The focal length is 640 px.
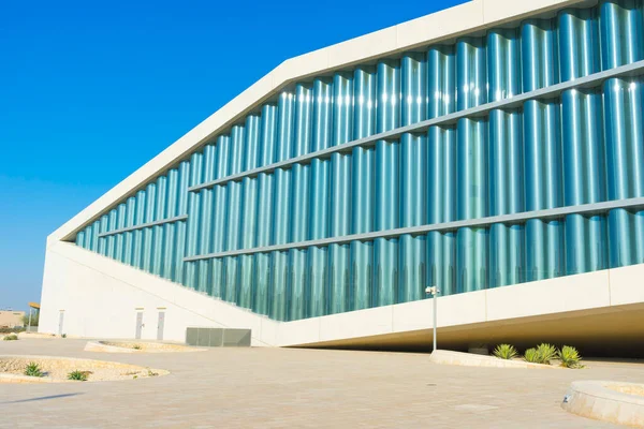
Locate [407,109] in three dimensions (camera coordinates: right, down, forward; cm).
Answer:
(392, -481, 2947)

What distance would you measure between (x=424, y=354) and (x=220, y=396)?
17446 millimetres

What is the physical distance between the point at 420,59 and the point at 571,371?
53.8ft

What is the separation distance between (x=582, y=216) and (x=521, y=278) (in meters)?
3.19

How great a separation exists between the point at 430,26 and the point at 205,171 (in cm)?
1835

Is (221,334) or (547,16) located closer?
(547,16)

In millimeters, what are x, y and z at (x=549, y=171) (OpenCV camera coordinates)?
(8530, -1633, 24094)

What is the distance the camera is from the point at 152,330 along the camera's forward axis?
139 ft

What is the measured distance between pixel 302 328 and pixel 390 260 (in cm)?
615

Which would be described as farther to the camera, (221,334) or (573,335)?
(221,334)

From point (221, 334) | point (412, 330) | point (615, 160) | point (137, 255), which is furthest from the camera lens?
point (137, 255)

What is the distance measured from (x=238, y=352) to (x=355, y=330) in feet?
17.3

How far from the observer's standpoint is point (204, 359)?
73.9 feet

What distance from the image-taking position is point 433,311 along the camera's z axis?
25.8 metres

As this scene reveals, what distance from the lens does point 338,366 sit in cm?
1991

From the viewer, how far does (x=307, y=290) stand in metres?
32.1

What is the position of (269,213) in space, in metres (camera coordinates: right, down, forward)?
(-2.86, -0.03, 35.19)

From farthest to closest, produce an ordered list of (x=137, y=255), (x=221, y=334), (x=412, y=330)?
(x=137, y=255)
(x=221, y=334)
(x=412, y=330)

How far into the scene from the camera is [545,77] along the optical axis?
81.9 ft

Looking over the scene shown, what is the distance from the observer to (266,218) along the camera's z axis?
35.3 metres

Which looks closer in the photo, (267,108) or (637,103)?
(637,103)

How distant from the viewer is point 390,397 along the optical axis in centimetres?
1198

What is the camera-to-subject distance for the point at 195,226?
4081cm
